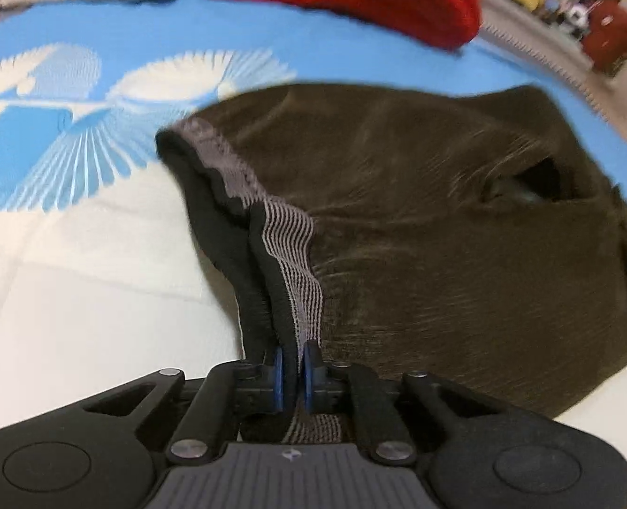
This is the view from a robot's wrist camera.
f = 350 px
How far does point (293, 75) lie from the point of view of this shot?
439 mm
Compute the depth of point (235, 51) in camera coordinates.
447 mm
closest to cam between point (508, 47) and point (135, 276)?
point (135, 276)
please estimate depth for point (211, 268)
265 mm
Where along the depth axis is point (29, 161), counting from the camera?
271 mm
